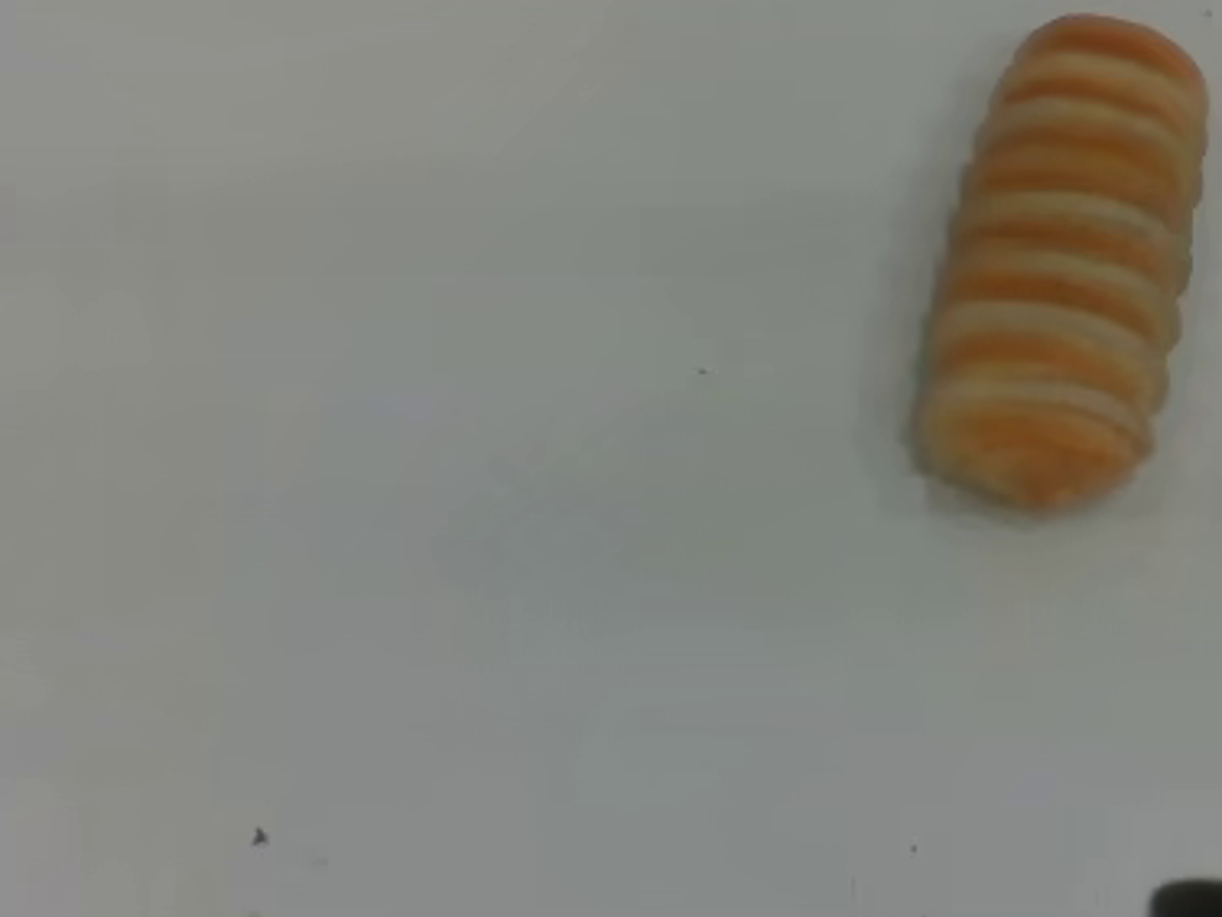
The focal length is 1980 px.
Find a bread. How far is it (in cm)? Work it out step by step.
Position in the image: (1067, 255)
Edge pixels: (948, 237), (1185, 291)
Size in the image = sqrt((1185 - 948)^2 + (291 - 237)^2) = 243 px
Actual size: about 6.5 cm
Distance from the camera = focal length * actual size / size in the image = 1980 * 6.5 / 243 = 53.0 cm
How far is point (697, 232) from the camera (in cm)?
55.5
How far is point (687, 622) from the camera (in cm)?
50.6
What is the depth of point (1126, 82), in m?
0.54
